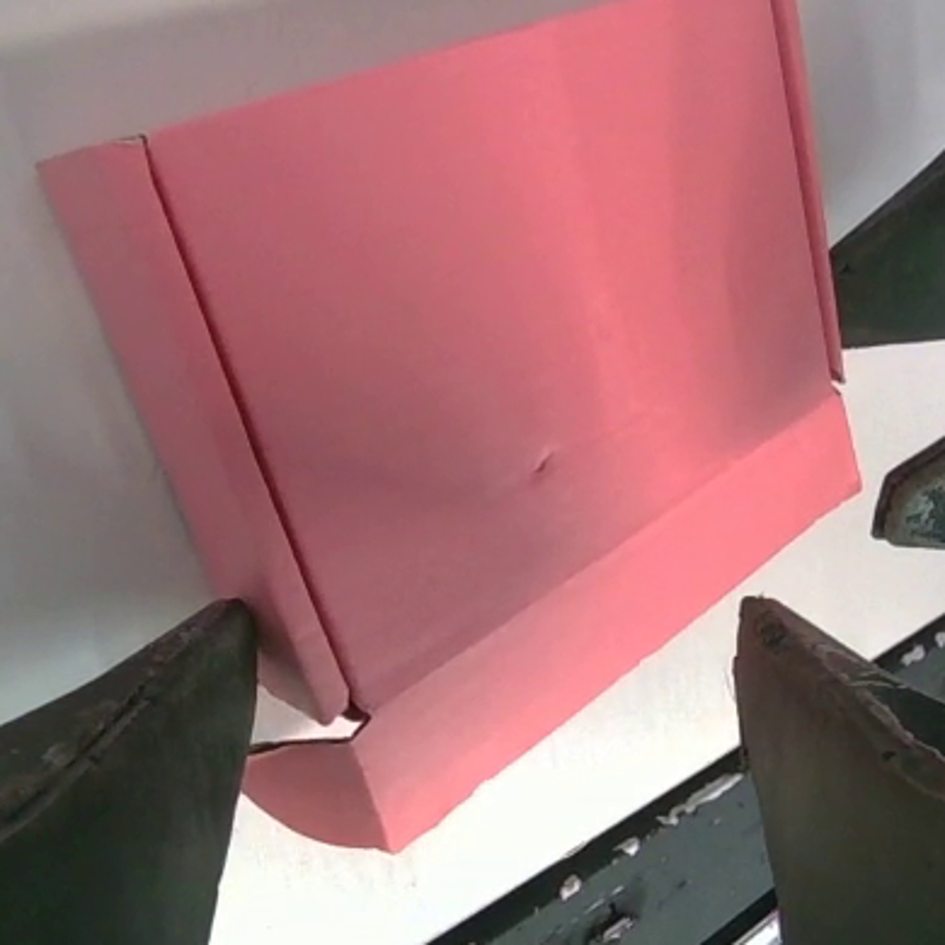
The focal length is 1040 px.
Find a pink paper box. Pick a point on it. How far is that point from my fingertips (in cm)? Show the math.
Where the fingertips would meet: pixel (493, 623), depth: about 14.9 cm
Pink paper box: pixel (459, 282), depth: about 14.5 cm
Forward = object depth - fingertip depth = 14.5 - 14.9 = -0.4 cm
Right of the fingertips: about -0.5 cm
Down from the fingertips: about -4.8 cm
Distance = sqrt(forward^2 + right^2 + down^2) = sqrt((-0.4)^2 + (-0.5)^2 + (-4.8)^2) = 4.8 cm
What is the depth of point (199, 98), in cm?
14.3
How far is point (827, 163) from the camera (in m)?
0.235
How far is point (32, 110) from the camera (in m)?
0.131
